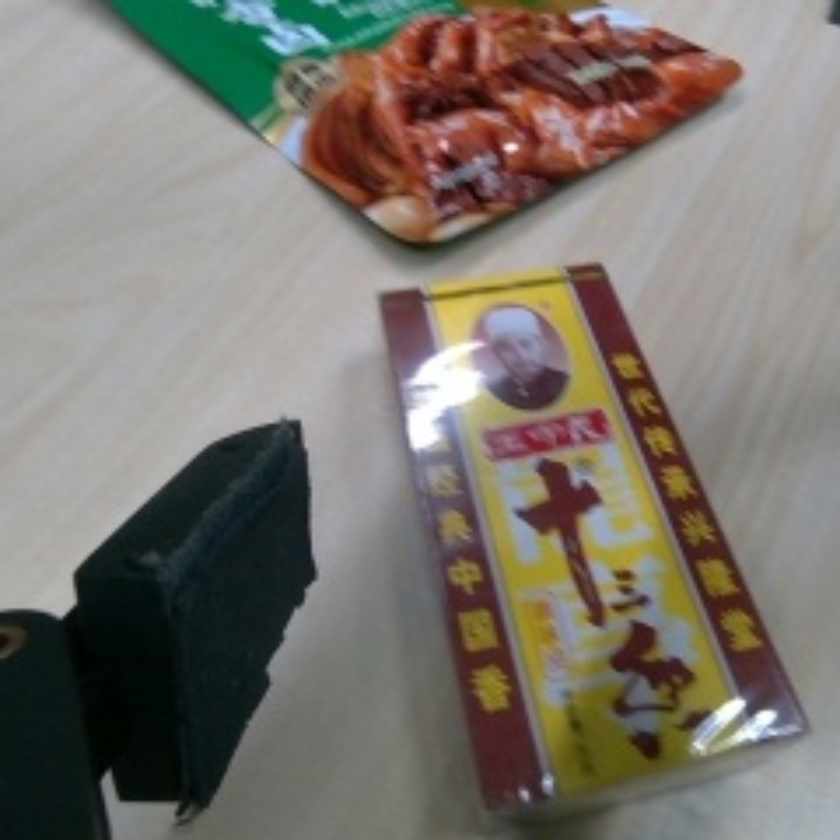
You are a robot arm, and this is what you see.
Locate the seasoning box @ <617, 666> first; is the snack packet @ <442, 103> on its left or right side in the image? left
Is the width of the seasoning box @ <617, 666> larger than 5 inches? True or false? false
From where the camera sits, is the snack packet closer or farther than the seasoning box @ <617, 666>? farther
Hey, in this wrist-cam shot, is the snack packet down or up from the seasoning box @ <617, 666>? up
